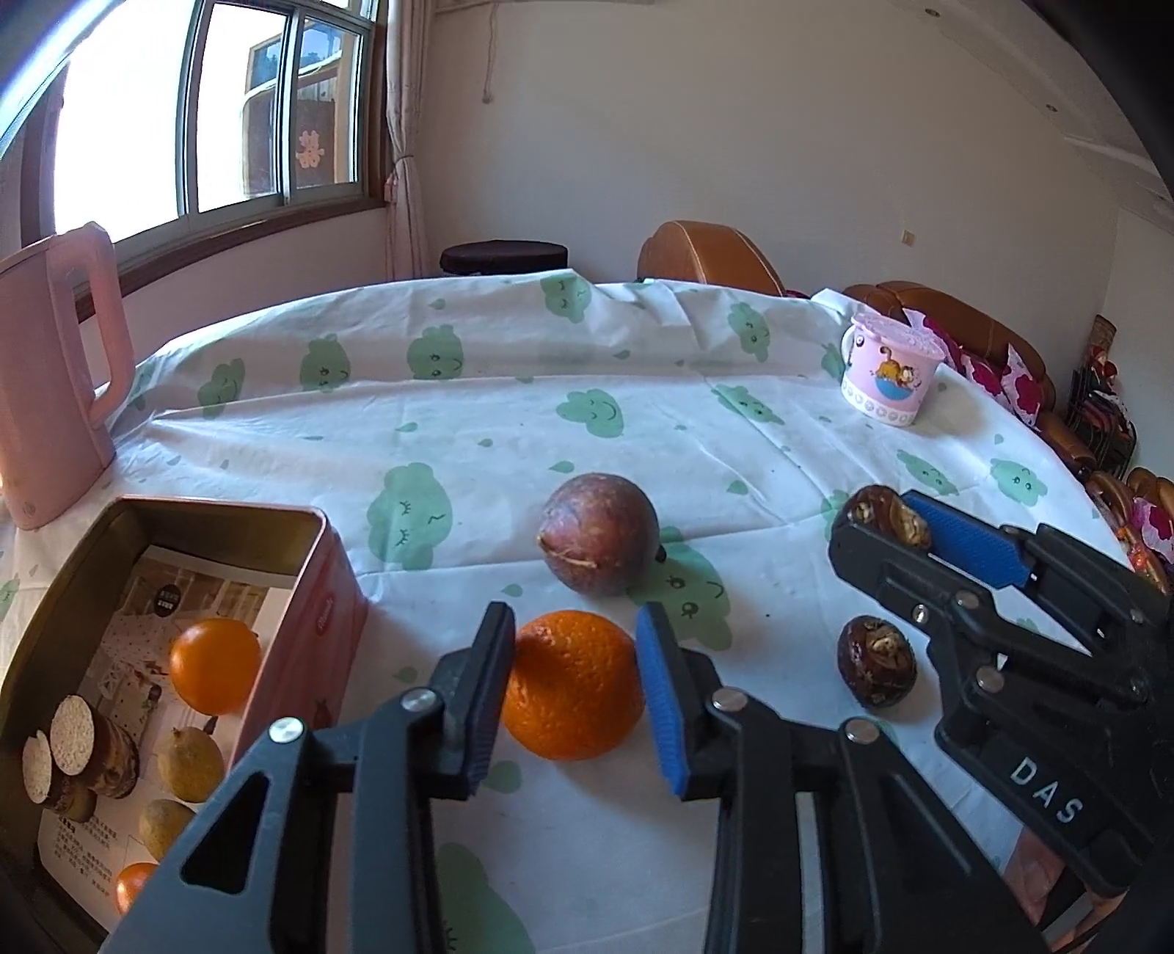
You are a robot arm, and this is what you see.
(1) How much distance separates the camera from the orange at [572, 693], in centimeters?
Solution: 10.9 centimeters
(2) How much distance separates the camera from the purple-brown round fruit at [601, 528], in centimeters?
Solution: 15.9 centimeters
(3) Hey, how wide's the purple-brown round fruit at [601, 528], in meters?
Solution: 0.046 meters
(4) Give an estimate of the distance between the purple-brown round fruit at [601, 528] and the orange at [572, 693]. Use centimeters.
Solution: 6.5 centimeters
